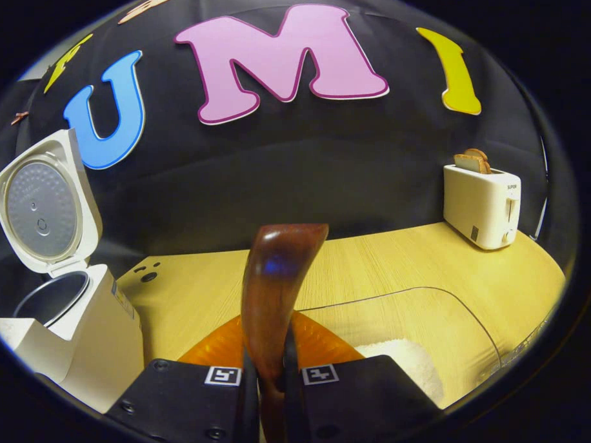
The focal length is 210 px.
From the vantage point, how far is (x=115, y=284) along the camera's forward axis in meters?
0.198

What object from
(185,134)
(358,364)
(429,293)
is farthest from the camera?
(185,134)

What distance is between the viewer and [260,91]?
0.297 meters

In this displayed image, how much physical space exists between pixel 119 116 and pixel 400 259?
683 mm

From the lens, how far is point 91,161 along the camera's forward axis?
11.55 inches

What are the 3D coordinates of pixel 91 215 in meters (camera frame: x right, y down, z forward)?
(-0.293, -0.011, 0.192)

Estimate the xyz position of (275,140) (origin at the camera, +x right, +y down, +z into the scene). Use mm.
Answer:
(-32, -171, 361)

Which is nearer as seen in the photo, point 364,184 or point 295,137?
point 295,137

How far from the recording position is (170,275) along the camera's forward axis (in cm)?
46.7

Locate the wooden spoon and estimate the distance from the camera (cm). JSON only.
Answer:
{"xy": [275, 289], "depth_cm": 6.9}

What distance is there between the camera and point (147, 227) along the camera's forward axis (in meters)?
0.468

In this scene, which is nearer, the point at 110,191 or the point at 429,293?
the point at 429,293

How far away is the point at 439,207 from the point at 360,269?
1.021ft

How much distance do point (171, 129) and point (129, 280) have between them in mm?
509

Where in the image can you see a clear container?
[468,322]

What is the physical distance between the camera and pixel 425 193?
1.437ft

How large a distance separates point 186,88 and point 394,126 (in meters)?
0.409

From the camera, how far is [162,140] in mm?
326

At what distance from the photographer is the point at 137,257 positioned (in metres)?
0.558
